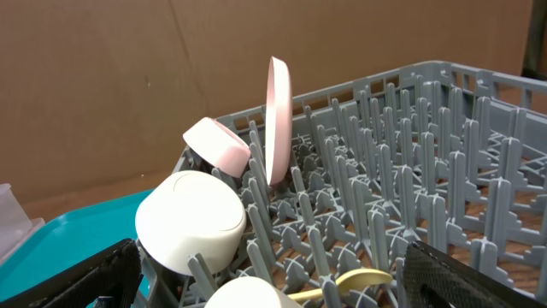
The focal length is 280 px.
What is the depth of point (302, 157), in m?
0.489
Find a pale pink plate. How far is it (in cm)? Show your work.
Location: (279, 93)
Endpoints: (277, 182), (280, 60)
Apparent span = √((280 − 277)² + (182 − 60)²) = 122 px
True span ≈ 15.9 cm
Depth = focal length × true span ÷ apparent span = 280 × 15.9 ÷ 122 = 36.5 cm
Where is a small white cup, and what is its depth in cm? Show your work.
Location: (191, 213)
Endpoints: (144, 199), (238, 246)
Apparent span = √((238 − 144)² + (246 − 199)²) = 105 px
True span ≈ 10.9 cm
Depth = focal length × true span ÷ apparent span = 280 × 10.9 ÷ 105 = 29.1 cm
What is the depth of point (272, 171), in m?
0.352
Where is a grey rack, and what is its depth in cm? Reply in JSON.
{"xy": [360, 168], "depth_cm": 43.7}
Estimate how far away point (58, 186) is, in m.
0.695
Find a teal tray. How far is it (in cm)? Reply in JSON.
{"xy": [96, 226], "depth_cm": 51.3}
